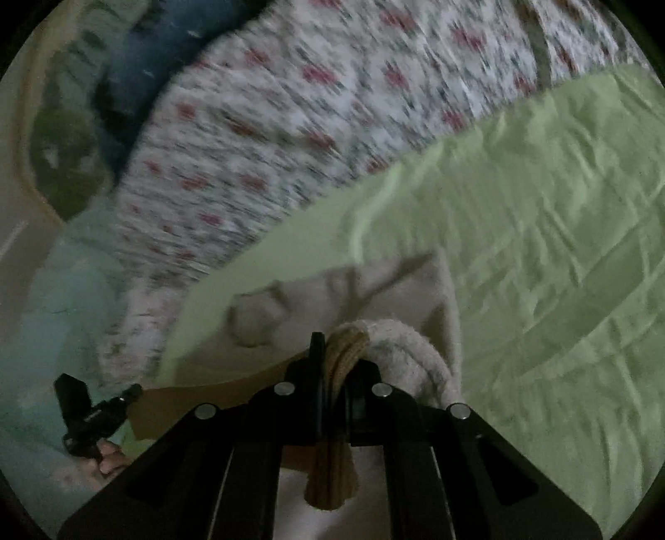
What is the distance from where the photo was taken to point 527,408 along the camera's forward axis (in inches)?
4.17

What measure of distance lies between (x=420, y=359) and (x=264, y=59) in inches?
15.80

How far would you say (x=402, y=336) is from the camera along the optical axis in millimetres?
105

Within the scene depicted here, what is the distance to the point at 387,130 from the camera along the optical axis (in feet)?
1.039

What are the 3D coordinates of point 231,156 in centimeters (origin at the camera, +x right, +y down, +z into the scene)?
(-16.0, -19.3, 36.1)

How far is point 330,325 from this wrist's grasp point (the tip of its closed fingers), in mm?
147

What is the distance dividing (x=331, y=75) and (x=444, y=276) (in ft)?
0.968

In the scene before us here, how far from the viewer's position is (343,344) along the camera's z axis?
3.89 inches

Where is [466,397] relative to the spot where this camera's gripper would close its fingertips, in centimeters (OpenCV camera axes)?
(9.3, 4.7, 1.2)

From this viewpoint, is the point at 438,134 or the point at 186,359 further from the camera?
the point at 186,359

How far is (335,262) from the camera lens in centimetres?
31.5

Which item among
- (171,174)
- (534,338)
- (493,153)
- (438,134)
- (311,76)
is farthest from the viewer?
(171,174)

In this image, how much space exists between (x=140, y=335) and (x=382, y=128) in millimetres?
725

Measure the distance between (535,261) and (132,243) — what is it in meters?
0.801

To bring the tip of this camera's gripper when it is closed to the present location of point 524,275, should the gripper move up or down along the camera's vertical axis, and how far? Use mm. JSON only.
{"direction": "up", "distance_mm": 37}

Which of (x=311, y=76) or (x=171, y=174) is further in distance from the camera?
(x=171, y=174)

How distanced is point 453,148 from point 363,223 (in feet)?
0.540

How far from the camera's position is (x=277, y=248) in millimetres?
419

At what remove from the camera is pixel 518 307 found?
148 mm

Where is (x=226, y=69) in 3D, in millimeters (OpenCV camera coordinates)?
(-156, -311, 269)

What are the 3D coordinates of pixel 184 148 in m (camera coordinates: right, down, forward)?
(-0.243, -0.212, 0.341)

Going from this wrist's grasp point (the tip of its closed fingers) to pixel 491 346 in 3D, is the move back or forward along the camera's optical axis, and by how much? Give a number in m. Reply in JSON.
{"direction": "forward", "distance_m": 0.021}

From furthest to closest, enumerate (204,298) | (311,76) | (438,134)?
1. (204,298)
2. (438,134)
3. (311,76)

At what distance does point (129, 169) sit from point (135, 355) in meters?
0.471

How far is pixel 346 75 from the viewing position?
26.7cm

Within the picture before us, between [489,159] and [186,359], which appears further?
[186,359]

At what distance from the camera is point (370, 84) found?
0.272 m
